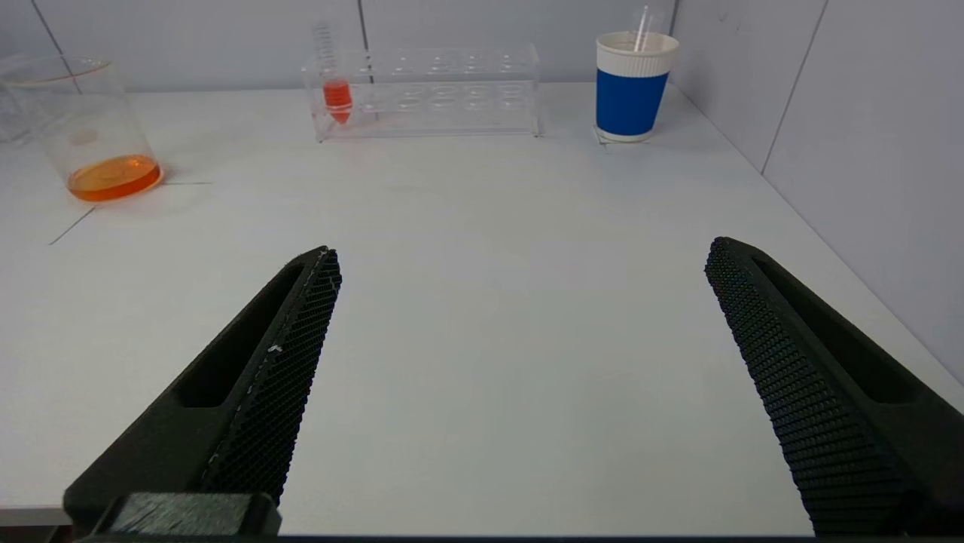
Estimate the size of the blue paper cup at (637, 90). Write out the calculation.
Real span ≈ 8.8 cm
Opposite edges: (636, 141), (638, 51)
Apparent span = √((638 − 636)² + (141 − 51)²) = 90 px
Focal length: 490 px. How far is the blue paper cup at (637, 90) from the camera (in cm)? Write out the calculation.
Depth = focal length × real span ÷ apparent span = 490 × 8.8 ÷ 90 = 47.9 cm
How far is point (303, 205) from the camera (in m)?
0.420
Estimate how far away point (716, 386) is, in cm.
26.4
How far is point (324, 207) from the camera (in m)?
0.417
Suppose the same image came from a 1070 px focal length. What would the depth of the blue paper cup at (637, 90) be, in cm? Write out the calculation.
Depth = focal length × real span ÷ apparent span = 1070 × 8.8 ÷ 90 = 104.6 cm
